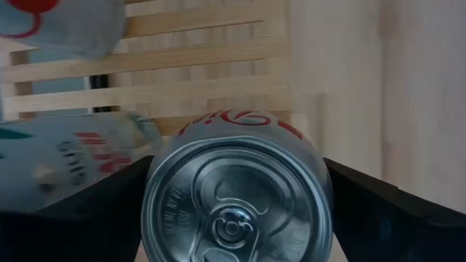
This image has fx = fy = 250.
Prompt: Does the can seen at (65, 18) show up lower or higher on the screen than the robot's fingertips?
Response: higher

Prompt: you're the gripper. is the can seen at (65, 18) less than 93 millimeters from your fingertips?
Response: no

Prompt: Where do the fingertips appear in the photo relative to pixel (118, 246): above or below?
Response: above

